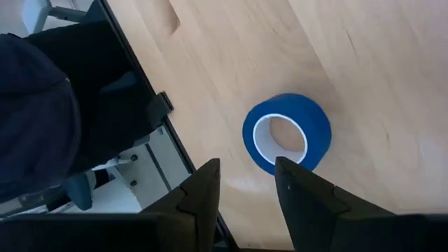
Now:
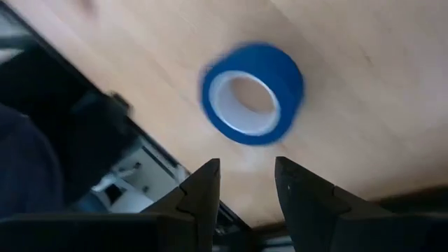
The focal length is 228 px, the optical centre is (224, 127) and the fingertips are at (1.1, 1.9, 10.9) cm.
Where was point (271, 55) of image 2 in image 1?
[311, 108]
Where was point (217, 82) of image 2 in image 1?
[261, 116]
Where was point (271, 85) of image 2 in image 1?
[304, 129]
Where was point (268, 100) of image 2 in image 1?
[300, 141]
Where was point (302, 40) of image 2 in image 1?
[337, 103]
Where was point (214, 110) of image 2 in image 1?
[251, 137]
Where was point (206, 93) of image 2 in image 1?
[249, 122]
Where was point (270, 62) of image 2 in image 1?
[309, 113]
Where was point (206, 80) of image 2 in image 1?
[253, 112]
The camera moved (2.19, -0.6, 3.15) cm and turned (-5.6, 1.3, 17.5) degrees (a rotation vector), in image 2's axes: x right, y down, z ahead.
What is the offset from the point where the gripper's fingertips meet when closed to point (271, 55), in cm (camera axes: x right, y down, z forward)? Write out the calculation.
In image 1: (311, 108)
Lens distortion: small
With the camera's turn undone = (311, 108) rotated by (5.6, -1.3, -17.5) degrees = (294, 61)
Shift in x = 294 - 271 = 23 px
Pixels from centre = 294 - 224 = 70 px
Depth = (focal length · move right - pixels from centre · move ahead) / shift = (228 · 2.19 - 70 · 3.15) / 23 = (499.32 - 220.5) / 23 = 278.82 / 23 = 12.1 cm
Right of the camera = (x - centre x) · depth / focal length = (271 - 224) · 12.1 / 228 = 2.5 cm
Down from the camera = (y - centre y) · depth / focal length = (55 - 127) · 12.1 / 228 = -3.8 cm
Offset = (right, down, depth) - fingertips = (2.5, -3.8, 12.1) - (1.1, 1.9, 10.9) = (1.4, -5.7, 1.2) cm
Is that point where the fingertips would close? no
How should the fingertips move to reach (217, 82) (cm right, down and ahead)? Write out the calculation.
In image 1: (261, 116)
Lens distortion: small
With the camera's turn undone = (261, 116) rotated by (5.6, -1.3, -17.5) degrees = (248, 84)
Shift in x = 248 - 217 = 31 px
Pixels from centre = 248 - 224 = 24 px
Depth = (focal length · move right - pixels from centre · move ahead) / shift = (228 · 2.19 - 24 · 3.15) / 31 = (499.32 - 75.6) / 31 = 423.72 / 31 = 13.7 cm
Right of the camera = (x - centre x) · depth / focal length = (217 - 224) · 13.7 / 228 = -0.4 cm
Down from the camera = (y - centre y) · depth / focal length = (82 - 127) · 13.7 / 228 = -2.7 cm
Offset = (right, down, depth) - fingertips = (-0.4, -2.7, 13.7) - (1.1, 1.9, 10.9) = (-1.5, -4.6, 2.8) cm
Is that point where the fingertips would close? no
